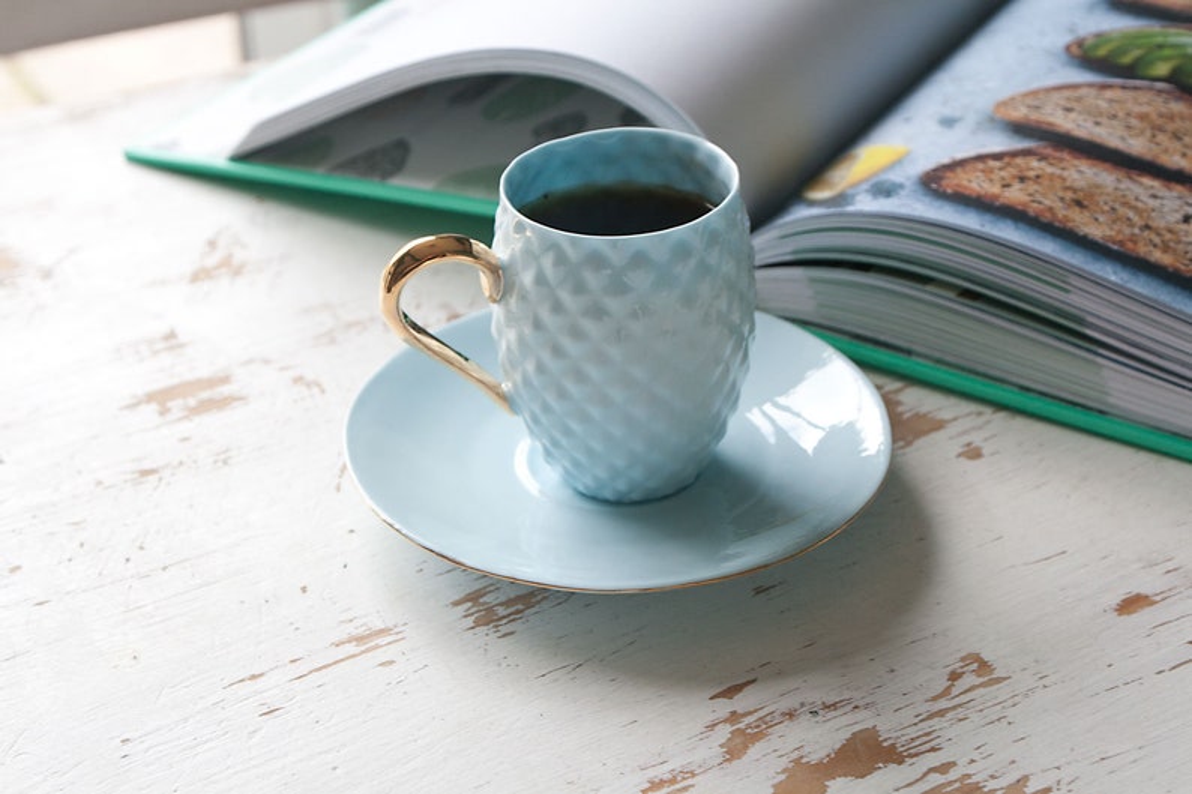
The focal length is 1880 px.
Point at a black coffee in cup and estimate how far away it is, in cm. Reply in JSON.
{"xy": [617, 209], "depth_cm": 48.1}
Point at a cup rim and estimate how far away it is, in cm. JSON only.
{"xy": [625, 132], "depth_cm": 47.8}
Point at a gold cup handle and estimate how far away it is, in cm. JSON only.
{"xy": [418, 332], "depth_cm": 46.9}
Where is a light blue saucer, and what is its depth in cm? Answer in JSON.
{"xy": [598, 542], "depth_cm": 45.9}
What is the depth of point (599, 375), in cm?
45.2
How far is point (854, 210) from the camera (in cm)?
52.2
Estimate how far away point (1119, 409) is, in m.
0.501
